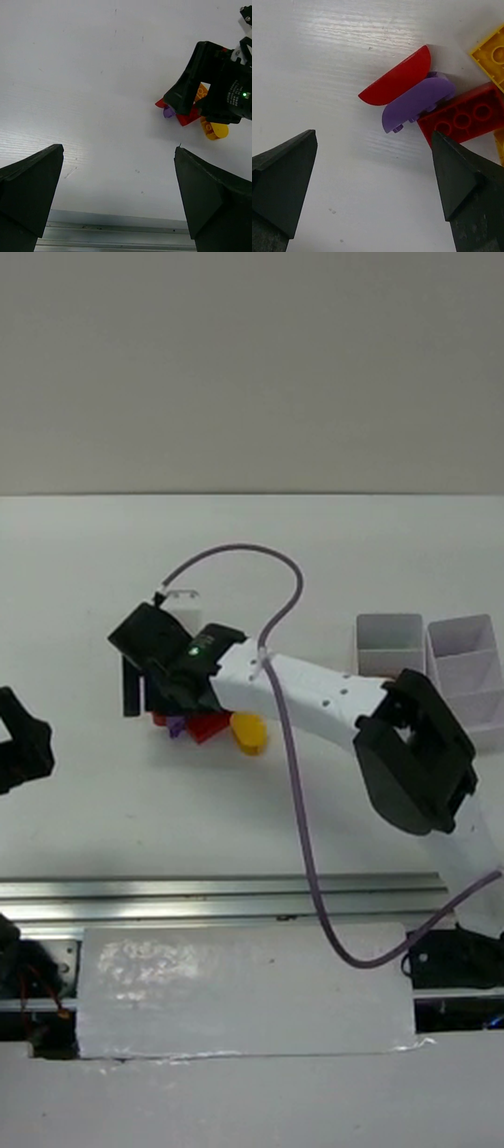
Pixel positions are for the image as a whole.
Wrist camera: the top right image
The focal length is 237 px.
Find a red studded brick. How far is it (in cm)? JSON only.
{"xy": [464, 119], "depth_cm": 18.3}
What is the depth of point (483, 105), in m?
0.174
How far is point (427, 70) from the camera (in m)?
0.168
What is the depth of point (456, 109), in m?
0.182
